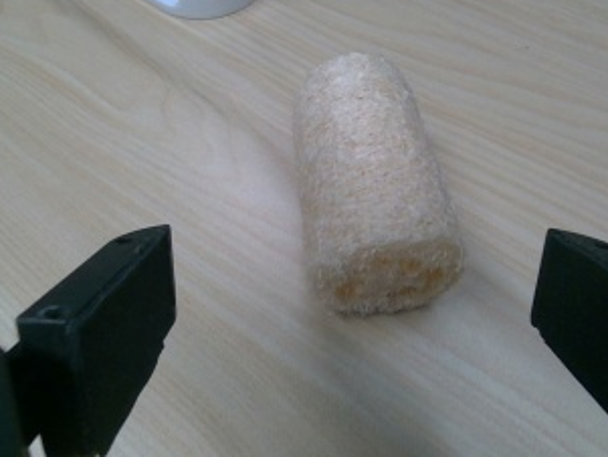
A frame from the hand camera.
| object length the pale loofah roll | 9.0 cm |
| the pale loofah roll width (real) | 4.4 cm |
